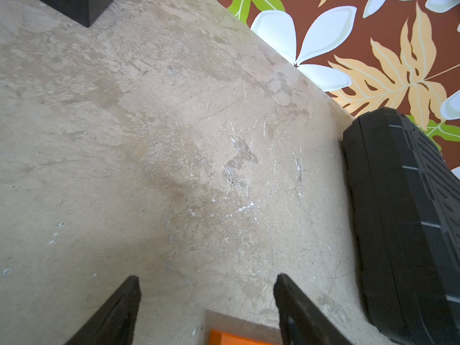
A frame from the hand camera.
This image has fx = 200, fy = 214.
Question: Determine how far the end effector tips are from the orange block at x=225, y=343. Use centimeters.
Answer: 5.3 cm from the fingertips.

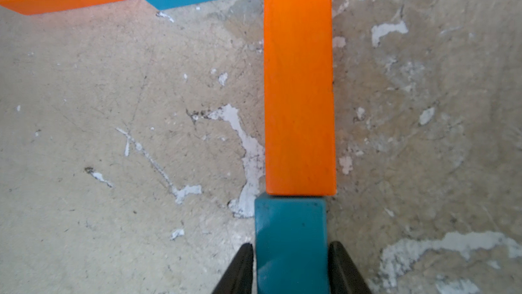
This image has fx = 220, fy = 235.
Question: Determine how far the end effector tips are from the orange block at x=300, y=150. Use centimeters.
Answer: 4.4 cm from the fingertips.

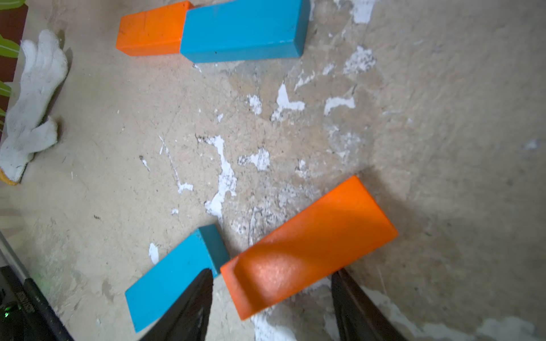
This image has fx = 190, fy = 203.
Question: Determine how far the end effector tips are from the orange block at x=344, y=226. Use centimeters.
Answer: 4.3 cm from the fingertips.

